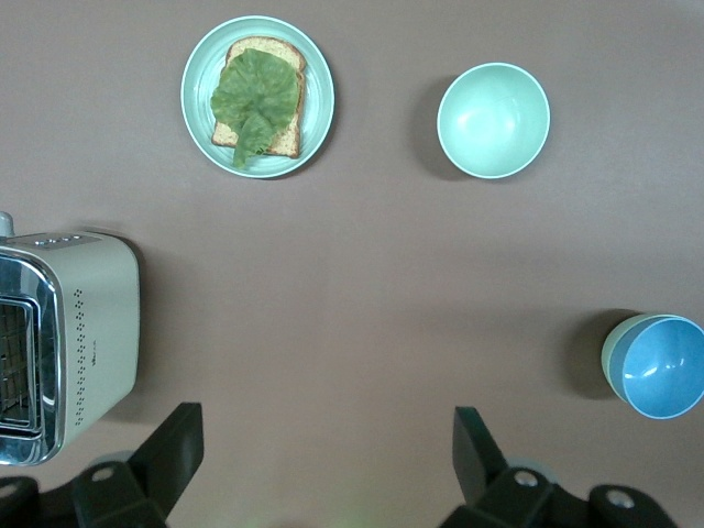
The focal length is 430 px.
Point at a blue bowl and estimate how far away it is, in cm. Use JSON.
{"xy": [662, 366], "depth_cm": 58.9}
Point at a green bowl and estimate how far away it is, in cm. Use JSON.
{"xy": [607, 354], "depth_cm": 57.0}
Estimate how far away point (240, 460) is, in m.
0.666
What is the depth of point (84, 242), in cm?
53.1
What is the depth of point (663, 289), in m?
0.594
